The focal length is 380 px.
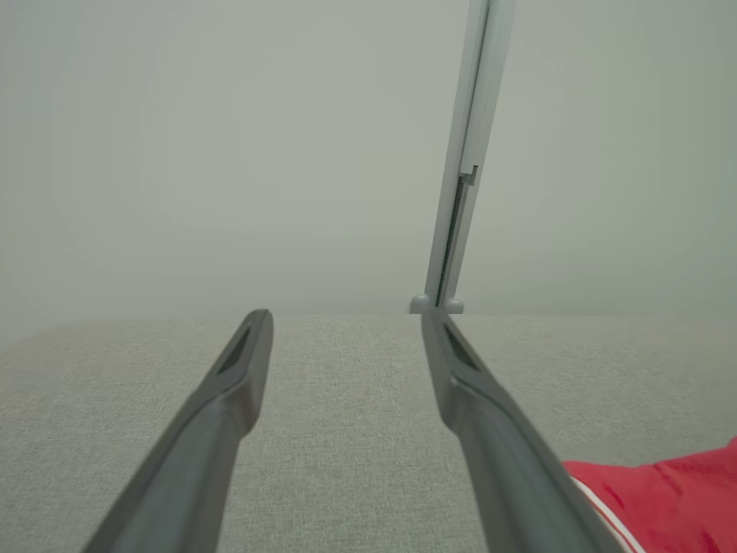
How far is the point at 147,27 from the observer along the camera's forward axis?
55.8cm

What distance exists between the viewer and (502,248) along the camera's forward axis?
29.66 inches

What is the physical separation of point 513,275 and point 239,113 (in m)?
0.60

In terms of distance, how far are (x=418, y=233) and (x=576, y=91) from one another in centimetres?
35.6

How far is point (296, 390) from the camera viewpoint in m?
0.30

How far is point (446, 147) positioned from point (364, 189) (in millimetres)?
163

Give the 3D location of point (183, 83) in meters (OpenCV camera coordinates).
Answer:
(-0.295, -0.310, 0.593)

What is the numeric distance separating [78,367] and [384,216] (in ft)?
1.74

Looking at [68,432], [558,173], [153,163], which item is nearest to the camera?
[68,432]

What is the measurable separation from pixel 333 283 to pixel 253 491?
0.56m

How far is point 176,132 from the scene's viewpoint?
2.035 ft

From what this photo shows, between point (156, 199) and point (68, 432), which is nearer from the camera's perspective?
point (68, 432)

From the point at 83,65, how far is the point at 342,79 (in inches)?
16.09

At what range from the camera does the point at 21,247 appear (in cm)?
66.3

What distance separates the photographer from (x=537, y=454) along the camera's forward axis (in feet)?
0.21

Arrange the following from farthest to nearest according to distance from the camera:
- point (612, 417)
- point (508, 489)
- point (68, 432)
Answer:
1. point (612, 417)
2. point (68, 432)
3. point (508, 489)

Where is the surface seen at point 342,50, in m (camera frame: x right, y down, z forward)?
(-0.041, -0.360, 0.601)

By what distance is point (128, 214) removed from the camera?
2.180 feet

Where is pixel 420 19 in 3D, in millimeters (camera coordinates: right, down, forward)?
(82, -404, 596)

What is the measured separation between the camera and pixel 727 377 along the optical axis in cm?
36.8

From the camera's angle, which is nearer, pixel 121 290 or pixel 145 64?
pixel 145 64

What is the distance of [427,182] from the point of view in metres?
0.70
